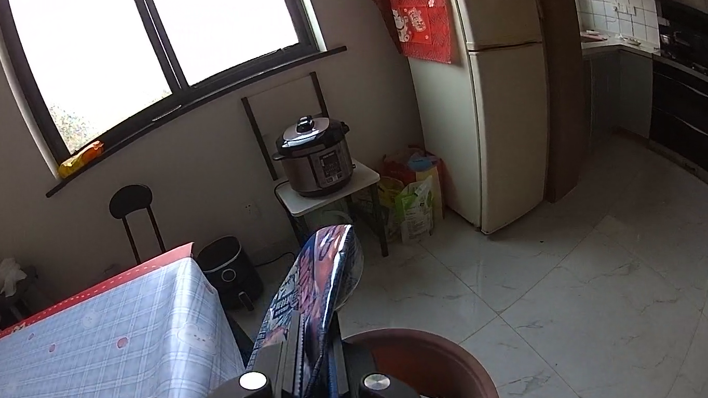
Using a depth slice that isolates whichever of the crumpled blue wrapper and the cooker is nearer, would the slice exclude the cooker?
Yes

For the cooker and the crumpled blue wrapper to be equally far from the camera by moving only the cooker, should the cooker go toward the camera or away from the camera?
Toward the camera

